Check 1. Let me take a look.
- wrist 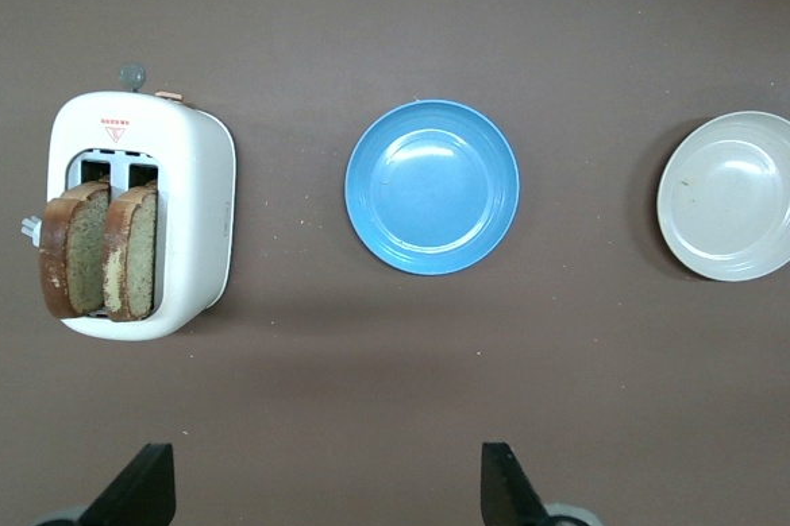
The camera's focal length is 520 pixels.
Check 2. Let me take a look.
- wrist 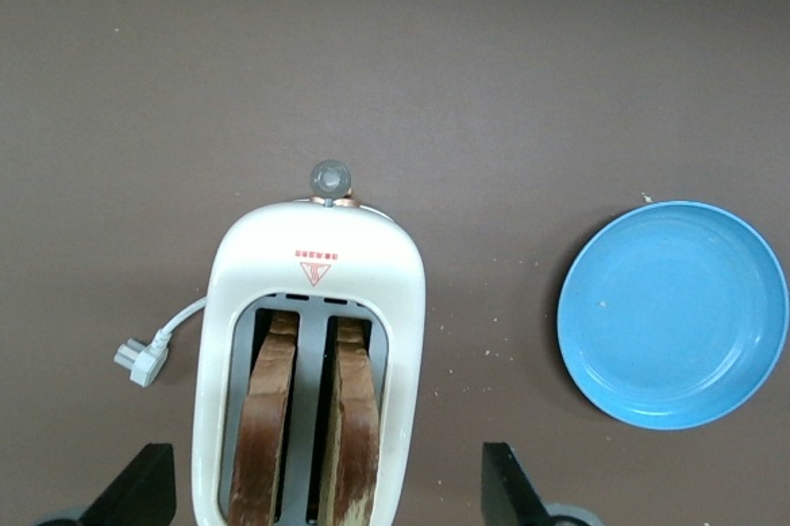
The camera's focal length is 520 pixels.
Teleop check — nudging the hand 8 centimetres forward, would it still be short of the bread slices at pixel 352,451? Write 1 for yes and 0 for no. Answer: 0
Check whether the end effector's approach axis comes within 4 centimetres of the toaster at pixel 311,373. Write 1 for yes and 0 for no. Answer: 1
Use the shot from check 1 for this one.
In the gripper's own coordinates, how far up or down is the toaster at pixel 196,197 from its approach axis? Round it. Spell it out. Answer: Up: nine centimetres
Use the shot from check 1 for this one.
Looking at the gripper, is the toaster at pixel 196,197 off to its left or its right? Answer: Left
